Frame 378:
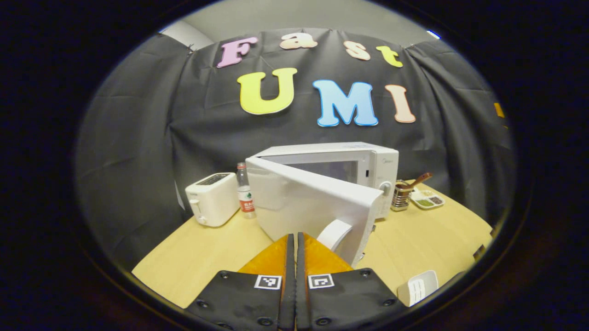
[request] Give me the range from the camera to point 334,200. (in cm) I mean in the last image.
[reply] 14.4
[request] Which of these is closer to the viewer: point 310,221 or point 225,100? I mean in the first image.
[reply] point 310,221
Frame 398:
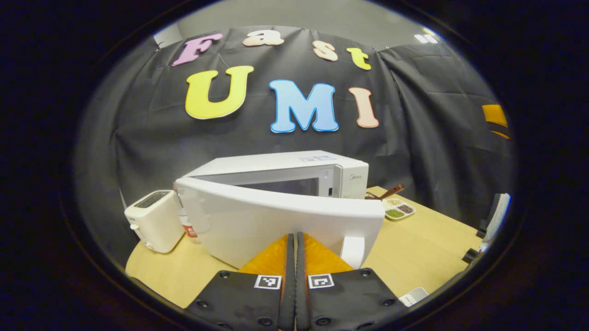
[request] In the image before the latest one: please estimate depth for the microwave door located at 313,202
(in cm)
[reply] 17.2
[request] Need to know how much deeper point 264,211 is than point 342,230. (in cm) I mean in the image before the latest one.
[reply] 20.9
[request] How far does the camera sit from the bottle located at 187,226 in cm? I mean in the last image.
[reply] 33.2
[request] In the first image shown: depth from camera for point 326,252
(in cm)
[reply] 10.2
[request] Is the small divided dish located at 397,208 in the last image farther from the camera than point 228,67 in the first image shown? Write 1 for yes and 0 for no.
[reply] 0
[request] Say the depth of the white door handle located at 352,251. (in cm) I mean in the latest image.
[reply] 11.0
